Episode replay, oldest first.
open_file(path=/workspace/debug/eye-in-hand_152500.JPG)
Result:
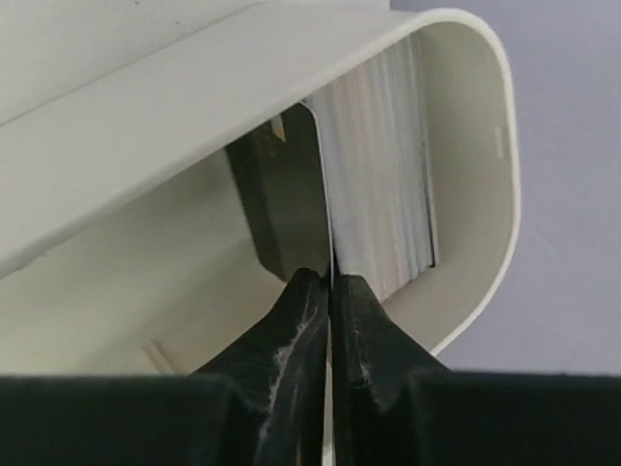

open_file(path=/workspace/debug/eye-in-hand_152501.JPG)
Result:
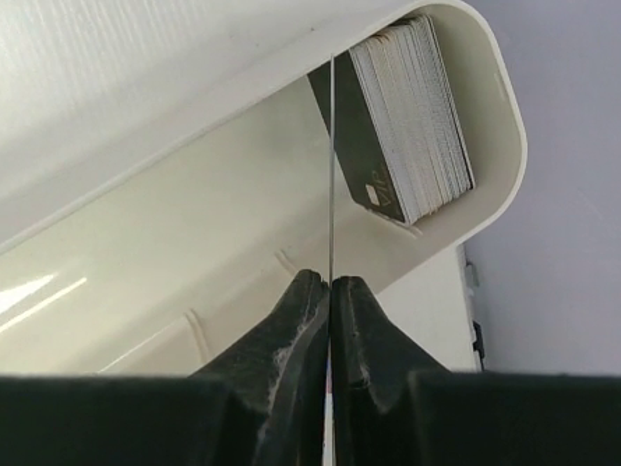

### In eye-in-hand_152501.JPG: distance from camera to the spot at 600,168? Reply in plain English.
The camera sees the spot at 600,168 at a depth of 260 mm.

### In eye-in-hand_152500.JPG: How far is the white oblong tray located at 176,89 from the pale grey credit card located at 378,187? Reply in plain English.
Measured point to point, the white oblong tray located at 176,89 and the pale grey credit card located at 378,187 are 65 mm apart.

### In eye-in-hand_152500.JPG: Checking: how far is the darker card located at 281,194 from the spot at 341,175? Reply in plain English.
The distance of the darker card located at 281,194 from the spot at 341,175 is about 28 mm.

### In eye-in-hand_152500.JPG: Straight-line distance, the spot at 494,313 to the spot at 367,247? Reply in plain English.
Going straight from the spot at 494,313 to the spot at 367,247 covers 165 mm.

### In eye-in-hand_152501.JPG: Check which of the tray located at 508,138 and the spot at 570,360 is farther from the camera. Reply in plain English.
Out of the tray located at 508,138 and the spot at 570,360, the one further from the camera is the spot at 570,360.

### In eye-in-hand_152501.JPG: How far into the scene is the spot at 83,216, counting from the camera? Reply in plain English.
The spot at 83,216 sits 256 mm from the camera.

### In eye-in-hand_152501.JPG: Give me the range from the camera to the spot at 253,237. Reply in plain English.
The z-distance from the camera to the spot at 253,237 is 288 mm.

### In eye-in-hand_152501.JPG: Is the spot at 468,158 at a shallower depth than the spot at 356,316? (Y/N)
N.

